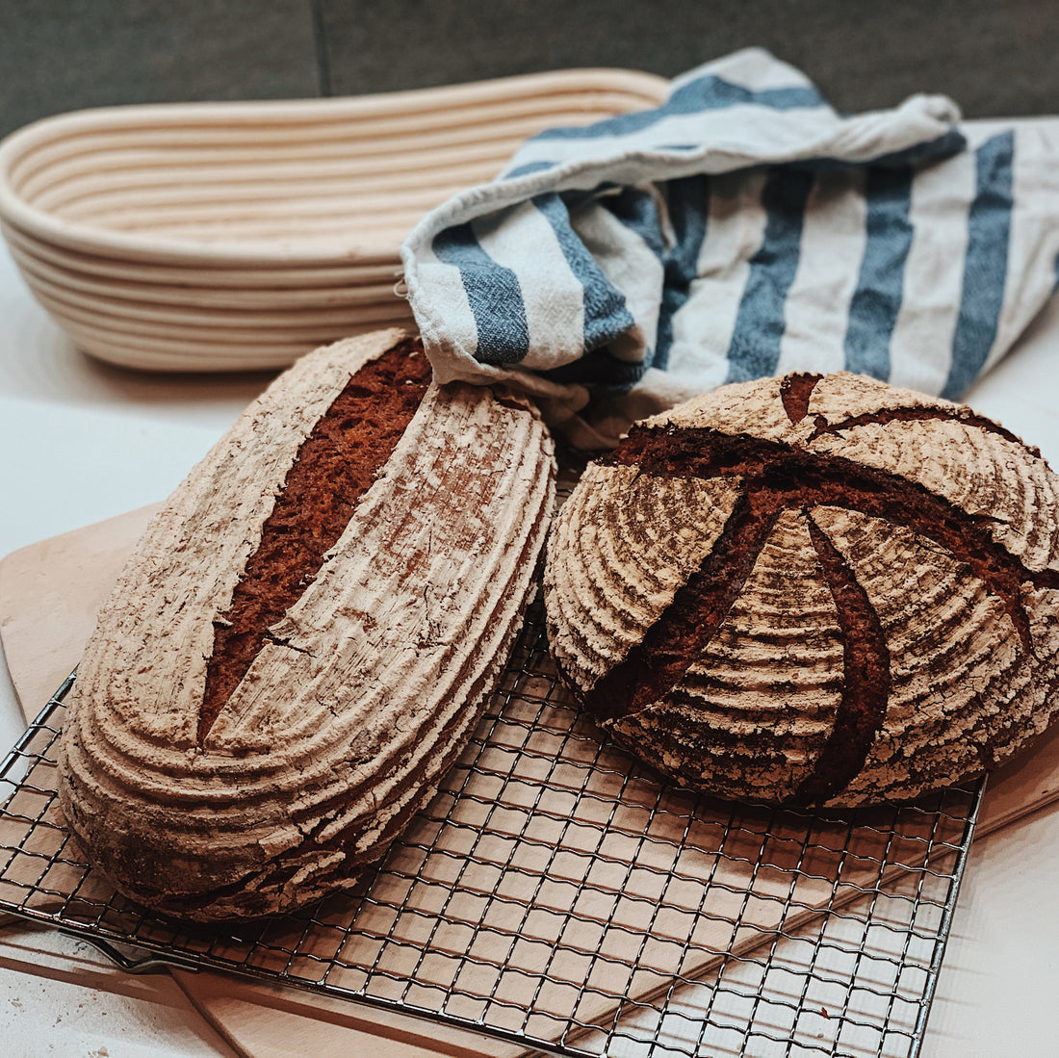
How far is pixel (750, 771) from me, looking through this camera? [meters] 0.635 meters.
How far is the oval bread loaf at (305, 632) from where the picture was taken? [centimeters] 63.0 centimeters.
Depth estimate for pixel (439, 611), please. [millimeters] 654 millimeters.
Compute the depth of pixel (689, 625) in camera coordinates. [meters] 0.646 meters.
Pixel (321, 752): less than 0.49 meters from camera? No.
